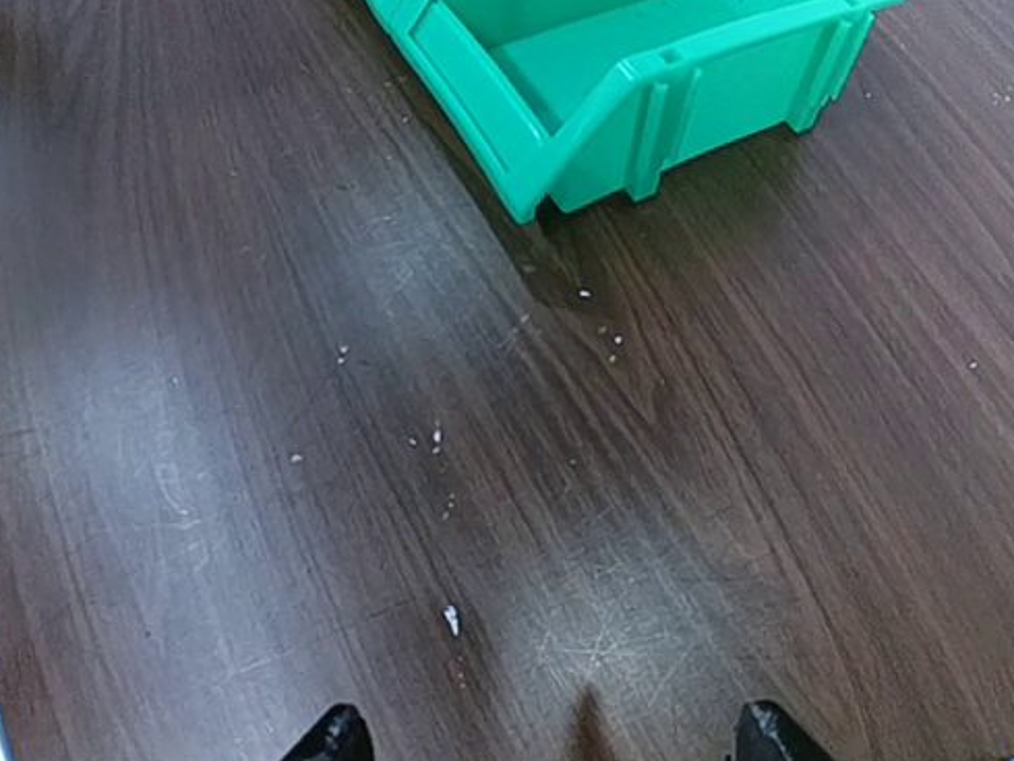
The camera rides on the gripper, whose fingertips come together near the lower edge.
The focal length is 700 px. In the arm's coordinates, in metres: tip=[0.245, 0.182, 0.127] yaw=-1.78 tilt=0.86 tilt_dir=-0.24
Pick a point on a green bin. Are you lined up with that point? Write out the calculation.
Green bin: at (603, 32)
Going straight down, the gripper lands at: (538, 714)
Offset right in the image ≈ 0.033 m
Offset up in the image ≈ 0.293 m
Image right, in the arm's axes = (cos(yaw), sin(yaw)) = (cos(-1.78), sin(-1.78)) = (-0.208, -0.978)
Image up, in the arm's axes = (-sin(yaw), cos(yaw)) = (0.978, -0.208)
Move = offset right × image right + offset up × image up = 0.033 × (-0.208, -0.978) + 0.293 × (0.978, -0.208) = (0.280, -0.093) m
New position = tip + move = (0.245, 0.182) + (0.280, -0.093) = (0.525, 0.089) m
Length of the move = √(0.280² + (-0.093)²) = 0.295 m
Lined up (within 0.02 m)? 0.295 ≥ 0.02, so no
